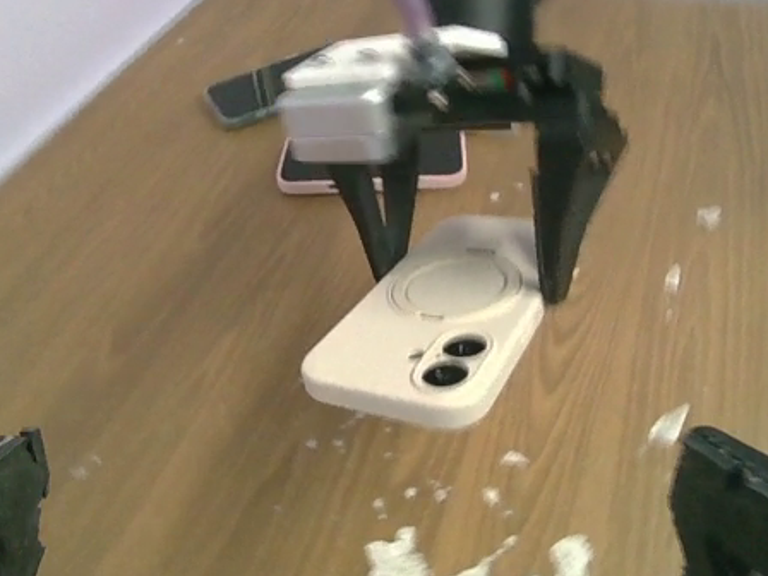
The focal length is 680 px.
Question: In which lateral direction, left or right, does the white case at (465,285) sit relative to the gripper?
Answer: Right.

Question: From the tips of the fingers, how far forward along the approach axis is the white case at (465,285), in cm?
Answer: 17.7 cm.

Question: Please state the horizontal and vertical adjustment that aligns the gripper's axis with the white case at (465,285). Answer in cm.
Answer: Right 4.8 cm / down 7.1 cm.

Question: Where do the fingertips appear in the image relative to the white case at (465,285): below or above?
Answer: Below.

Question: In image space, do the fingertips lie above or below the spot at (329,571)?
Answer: Above.

